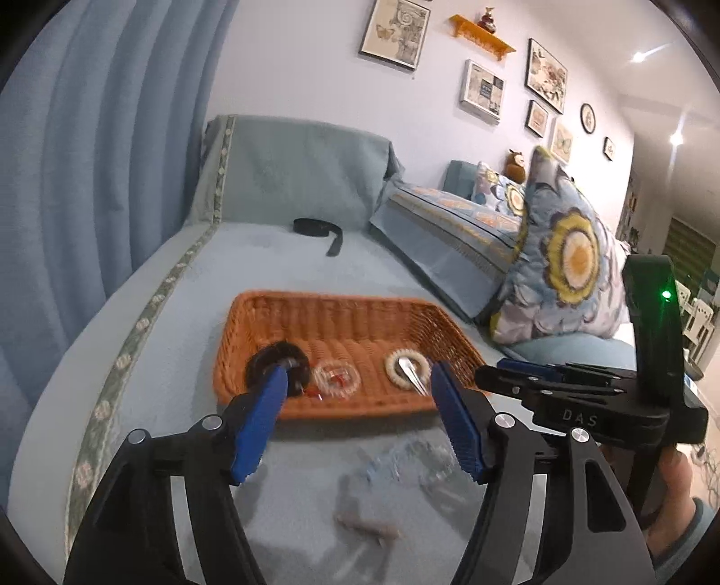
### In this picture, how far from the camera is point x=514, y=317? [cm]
44.8 centimetres

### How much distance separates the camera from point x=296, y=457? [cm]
21.9 centimetres

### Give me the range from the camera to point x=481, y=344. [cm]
49.4 centimetres

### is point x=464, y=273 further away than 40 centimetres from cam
yes

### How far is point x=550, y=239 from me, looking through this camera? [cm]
39.4 centimetres

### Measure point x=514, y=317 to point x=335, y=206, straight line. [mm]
835 millimetres

